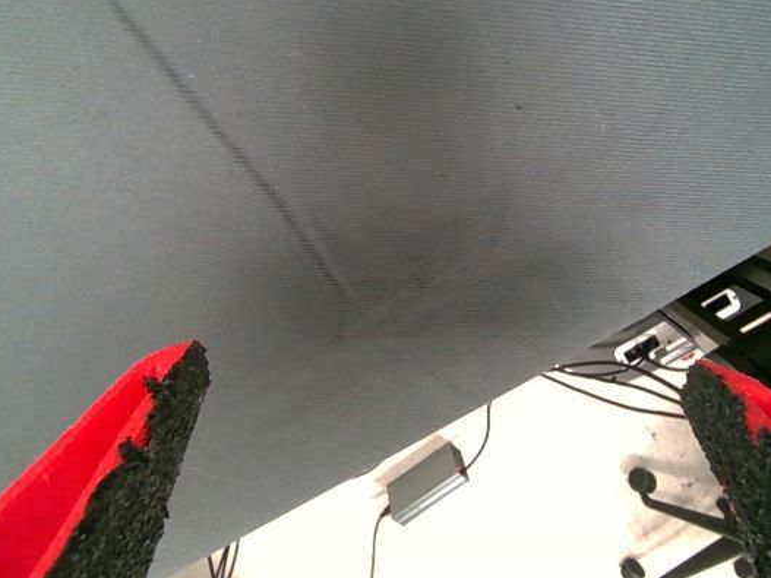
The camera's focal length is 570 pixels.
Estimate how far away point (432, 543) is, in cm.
149.5
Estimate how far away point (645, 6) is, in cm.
14.8
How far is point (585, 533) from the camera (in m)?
1.565
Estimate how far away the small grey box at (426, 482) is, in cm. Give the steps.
Physical span ≈ 21.4 cm
Opposite edges: (390, 508), (461, 458)
Span in pixels = sqrt((461 - 390)^2 + (508 - 458)^2) = 87 px
Distance = focal length * physical span / span in pixels = 570 * 21.4 / 87 = 140.2 cm
